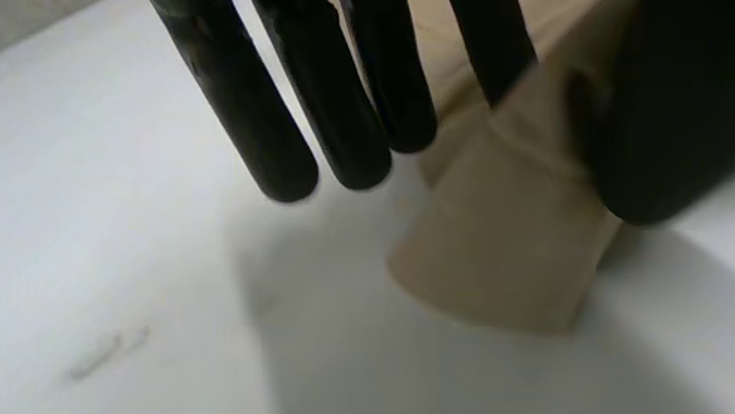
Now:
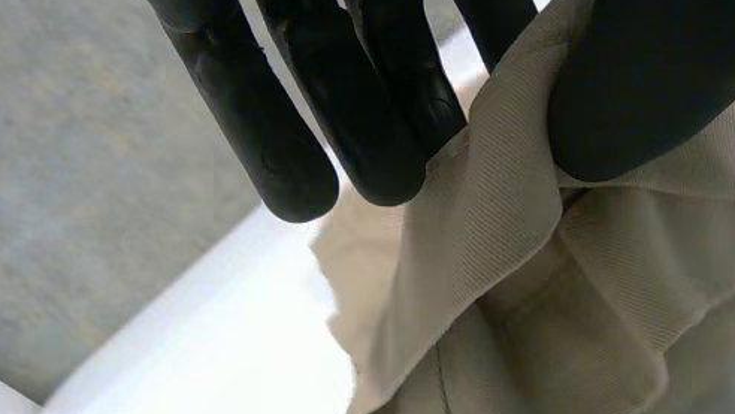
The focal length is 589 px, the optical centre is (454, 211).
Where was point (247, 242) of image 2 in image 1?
[120, 8]
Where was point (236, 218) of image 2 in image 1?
out of view
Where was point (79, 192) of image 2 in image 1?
out of view
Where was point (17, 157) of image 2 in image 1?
out of view
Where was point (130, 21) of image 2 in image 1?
out of view
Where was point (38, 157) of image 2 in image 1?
out of view
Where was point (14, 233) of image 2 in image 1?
out of view
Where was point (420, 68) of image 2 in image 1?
moved
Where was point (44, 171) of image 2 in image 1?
out of view
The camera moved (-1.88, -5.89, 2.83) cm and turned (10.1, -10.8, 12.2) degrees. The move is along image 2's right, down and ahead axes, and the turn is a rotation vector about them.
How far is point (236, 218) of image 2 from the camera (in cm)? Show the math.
In image 1: out of view, so can't triangulate
Depth ~ 65.6 cm
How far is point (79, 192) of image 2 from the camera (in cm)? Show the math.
In image 1: out of view, so can't triangulate
Depth ~ 59.4 cm
